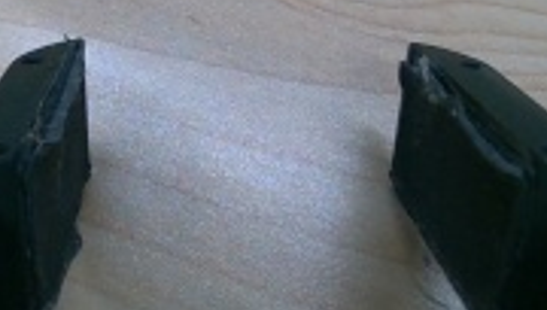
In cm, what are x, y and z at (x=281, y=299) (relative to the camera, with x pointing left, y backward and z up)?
(-0.1, -10.3, -2.1)

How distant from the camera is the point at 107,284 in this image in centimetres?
10.0

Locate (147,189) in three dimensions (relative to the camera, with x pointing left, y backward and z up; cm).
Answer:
(2.1, -10.7, -0.6)

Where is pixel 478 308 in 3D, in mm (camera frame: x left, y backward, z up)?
(-23, -82, -17)

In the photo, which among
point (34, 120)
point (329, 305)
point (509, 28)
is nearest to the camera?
point (34, 120)

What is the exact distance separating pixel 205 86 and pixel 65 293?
4.1 centimetres

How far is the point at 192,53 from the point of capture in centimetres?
11.7

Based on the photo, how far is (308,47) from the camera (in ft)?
0.39

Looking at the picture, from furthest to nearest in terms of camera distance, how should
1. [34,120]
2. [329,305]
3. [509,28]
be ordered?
[509,28] → [329,305] → [34,120]

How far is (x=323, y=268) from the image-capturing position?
0.345 feet

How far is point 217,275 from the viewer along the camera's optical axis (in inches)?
4.05

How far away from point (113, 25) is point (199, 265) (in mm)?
46

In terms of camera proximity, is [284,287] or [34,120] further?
[284,287]

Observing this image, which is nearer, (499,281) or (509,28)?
(499,281)

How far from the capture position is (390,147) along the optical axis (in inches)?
4.51

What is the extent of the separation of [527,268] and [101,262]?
0.06 meters

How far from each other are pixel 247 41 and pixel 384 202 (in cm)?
3.7

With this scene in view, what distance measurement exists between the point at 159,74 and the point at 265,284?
0.04m

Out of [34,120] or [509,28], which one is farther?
[509,28]

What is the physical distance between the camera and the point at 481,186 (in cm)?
7.9

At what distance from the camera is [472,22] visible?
0.13 m

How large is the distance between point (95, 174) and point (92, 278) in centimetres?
1.7

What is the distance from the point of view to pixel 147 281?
3.98 inches
